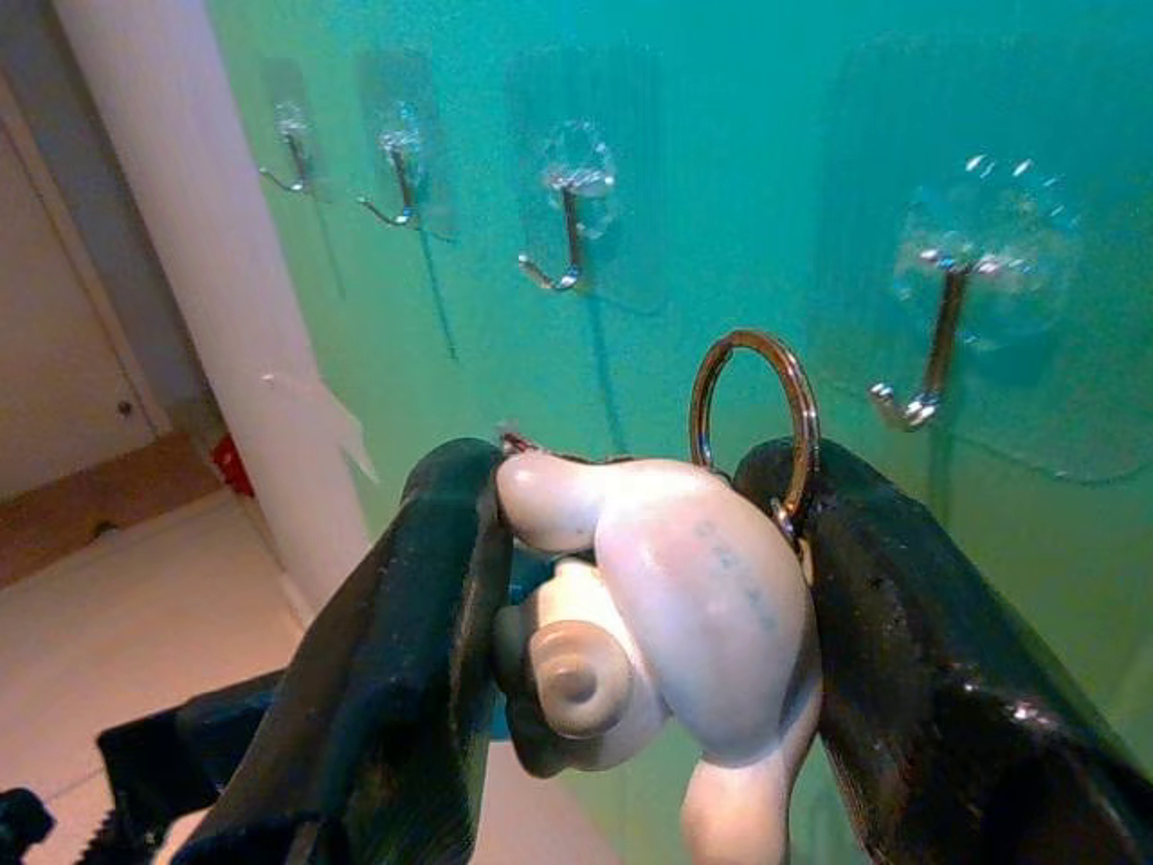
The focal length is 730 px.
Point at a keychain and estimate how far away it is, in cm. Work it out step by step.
Pixel: (687, 622)
Endpoints: (530, 597), (809, 597)
Size in the image = 809 − 530 = 279 px
True size ≈ 3.0 cm
Depth = focal length × true size / size in the image = 730 × 3.0 / 279 = 7.8 cm
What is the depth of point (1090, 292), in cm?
9.3
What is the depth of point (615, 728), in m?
0.08
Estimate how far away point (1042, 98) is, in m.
0.09
